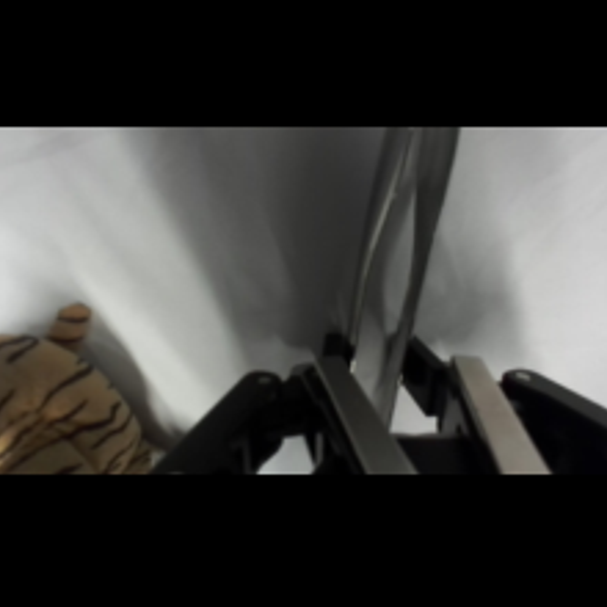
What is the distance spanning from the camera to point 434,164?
5.15 inches

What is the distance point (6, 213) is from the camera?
0.454 ft

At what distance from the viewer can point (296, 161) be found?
0.132 m

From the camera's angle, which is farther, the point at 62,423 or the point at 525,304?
the point at 525,304

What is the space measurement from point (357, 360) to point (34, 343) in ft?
0.416

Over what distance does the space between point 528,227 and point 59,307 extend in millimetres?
205

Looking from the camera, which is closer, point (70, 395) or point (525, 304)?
point (70, 395)

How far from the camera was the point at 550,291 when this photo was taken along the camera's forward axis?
14.5 centimetres

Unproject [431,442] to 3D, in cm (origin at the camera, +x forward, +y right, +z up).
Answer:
(8.5, 3.3, -3.6)

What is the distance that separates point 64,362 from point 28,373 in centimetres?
1.5

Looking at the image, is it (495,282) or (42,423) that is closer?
(42,423)

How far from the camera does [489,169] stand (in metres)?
0.132

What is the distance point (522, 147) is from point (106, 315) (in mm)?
187

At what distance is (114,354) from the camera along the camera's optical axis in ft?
0.507

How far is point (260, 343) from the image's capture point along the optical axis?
0.153 meters

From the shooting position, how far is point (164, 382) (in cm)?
15.8

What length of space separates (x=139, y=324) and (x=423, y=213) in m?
0.132

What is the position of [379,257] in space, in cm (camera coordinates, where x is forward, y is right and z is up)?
(14.0, 3.2, 1.9)

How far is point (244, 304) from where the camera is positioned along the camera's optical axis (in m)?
0.148

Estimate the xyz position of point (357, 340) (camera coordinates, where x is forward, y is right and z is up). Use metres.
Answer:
(0.147, 0.024, -0.016)

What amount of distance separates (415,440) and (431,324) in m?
0.075
